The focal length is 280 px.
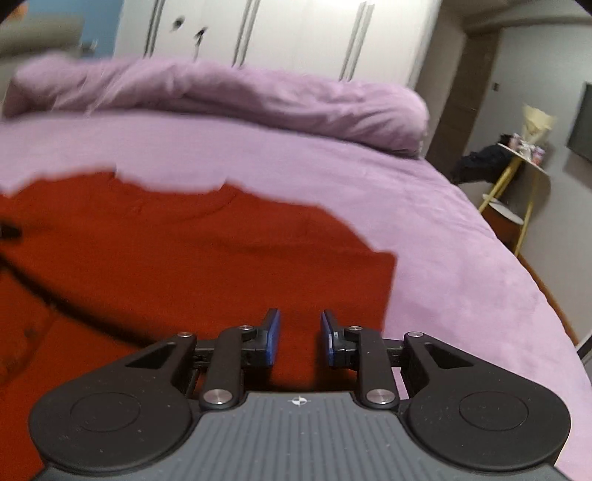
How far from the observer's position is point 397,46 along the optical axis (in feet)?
4.822

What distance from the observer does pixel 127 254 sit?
0.176m

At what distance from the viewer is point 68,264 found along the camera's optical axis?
147mm

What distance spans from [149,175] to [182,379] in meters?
0.319

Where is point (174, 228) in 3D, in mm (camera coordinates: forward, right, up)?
(218, -107, 19)

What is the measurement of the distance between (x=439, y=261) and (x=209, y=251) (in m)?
0.239

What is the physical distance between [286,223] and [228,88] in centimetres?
54.9

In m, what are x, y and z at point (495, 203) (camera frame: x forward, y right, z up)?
(1.537, 1.348, 0.325)

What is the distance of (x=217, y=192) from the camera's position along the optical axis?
287mm

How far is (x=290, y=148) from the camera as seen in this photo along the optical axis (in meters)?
0.516

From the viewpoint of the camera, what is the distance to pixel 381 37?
1.447 metres

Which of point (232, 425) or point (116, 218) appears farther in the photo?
point (116, 218)

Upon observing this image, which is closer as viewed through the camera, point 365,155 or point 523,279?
point 523,279

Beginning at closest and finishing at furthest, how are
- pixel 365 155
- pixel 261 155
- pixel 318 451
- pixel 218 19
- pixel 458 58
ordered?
pixel 318 451 < pixel 261 155 < pixel 365 155 < pixel 218 19 < pixel 458 58

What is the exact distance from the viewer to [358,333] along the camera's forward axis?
95 millimetres

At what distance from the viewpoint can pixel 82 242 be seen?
16.9 centimetres

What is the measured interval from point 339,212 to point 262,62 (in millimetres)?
1866

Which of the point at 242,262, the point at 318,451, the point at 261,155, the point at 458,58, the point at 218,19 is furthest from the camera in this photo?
the point at 458,58

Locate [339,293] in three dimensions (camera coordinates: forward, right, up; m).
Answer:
(0.194, 0.028, -0.030)

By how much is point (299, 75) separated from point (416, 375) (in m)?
0.845

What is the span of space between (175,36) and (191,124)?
174.8 centimetres

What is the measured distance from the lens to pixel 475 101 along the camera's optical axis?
2236 mm

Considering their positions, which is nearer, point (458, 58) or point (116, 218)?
point (116, 218)
